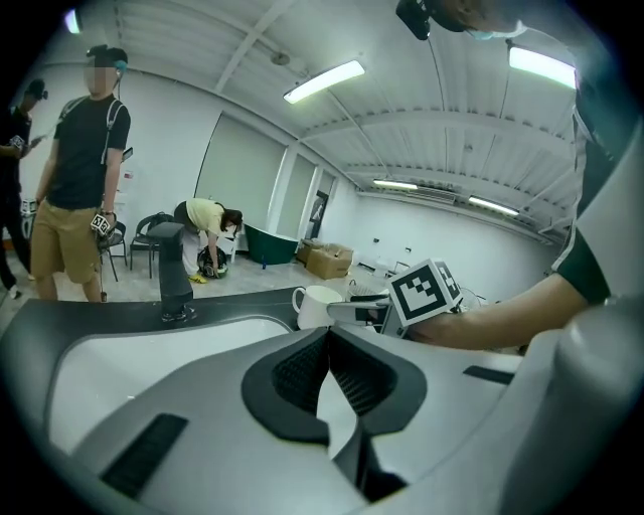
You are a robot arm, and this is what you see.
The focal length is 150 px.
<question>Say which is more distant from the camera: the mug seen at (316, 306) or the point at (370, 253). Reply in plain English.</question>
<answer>In this photo, of the mug seen at (316, 306) and the point at (370, 253), the more distant one is the point at (370, 253).</answer>
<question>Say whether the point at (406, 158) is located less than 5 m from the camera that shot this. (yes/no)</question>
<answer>yes</answer>
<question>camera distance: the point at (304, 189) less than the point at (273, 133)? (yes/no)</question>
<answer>no</answer>
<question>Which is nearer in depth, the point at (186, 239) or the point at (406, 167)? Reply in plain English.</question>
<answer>Out of the point at (186, 239) and the point at (406, 167), closest to the camera is the point at (186, 239).</answer>
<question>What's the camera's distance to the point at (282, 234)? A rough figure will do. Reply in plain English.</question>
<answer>Looking through the camera, the point at (282, 234) is about 3.7 m away.</answer>
